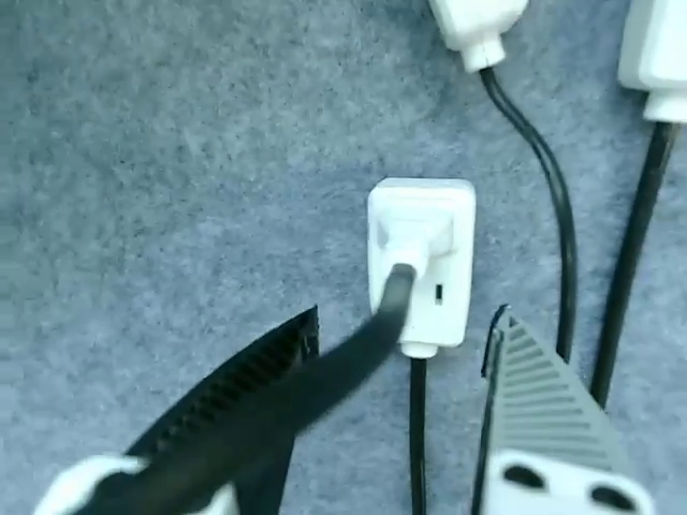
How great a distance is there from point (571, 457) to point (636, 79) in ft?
0.299

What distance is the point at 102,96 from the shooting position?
15.7 cm

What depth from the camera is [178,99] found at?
0.500 feet

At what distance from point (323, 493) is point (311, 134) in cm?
13.6

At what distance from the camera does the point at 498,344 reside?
11.0 cm

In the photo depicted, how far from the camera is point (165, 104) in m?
0.154

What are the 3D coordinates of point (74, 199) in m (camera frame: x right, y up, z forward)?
(-0.094, 0.021, 0.171)

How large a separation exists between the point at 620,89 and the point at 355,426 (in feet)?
0.447

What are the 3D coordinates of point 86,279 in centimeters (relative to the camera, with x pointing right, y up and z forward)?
(-9.5, -0.8, 18.0)

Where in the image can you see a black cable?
[323, 370]

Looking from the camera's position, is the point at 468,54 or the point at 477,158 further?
the point at 477,158

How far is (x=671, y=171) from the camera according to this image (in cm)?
13.4

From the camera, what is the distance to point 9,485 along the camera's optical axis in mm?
223

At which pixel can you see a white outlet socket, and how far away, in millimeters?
[452, 306], 138 millimeters

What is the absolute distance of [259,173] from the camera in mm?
156

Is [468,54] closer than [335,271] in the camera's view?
Yes

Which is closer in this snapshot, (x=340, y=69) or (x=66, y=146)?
(x=340, y=69)

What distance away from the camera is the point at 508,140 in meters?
0.139

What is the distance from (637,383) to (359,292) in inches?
3.64
